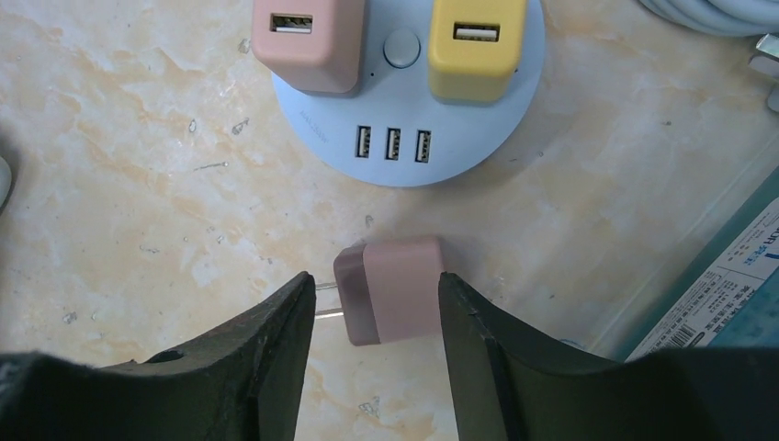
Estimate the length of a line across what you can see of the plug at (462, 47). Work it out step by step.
Physical size: about 2.5 cm
Edges: (429, 45), (520, 52)
Size in the image = sqrt((520 - 429)^2 + (52 - 45)^2) = 91 px
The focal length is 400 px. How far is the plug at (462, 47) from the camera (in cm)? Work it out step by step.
Distance from the camera = focal length * physical size / size in the image = 400 * 2.5 / 91 = 11.0 cm
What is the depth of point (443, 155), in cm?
15.6
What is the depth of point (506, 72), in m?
0.11
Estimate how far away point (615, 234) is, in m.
0.18
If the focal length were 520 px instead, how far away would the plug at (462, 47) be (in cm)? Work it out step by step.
Distance from the camera = focal length * physical size / size in the image = 520 * 2.5 / 91 = 14.3 cm
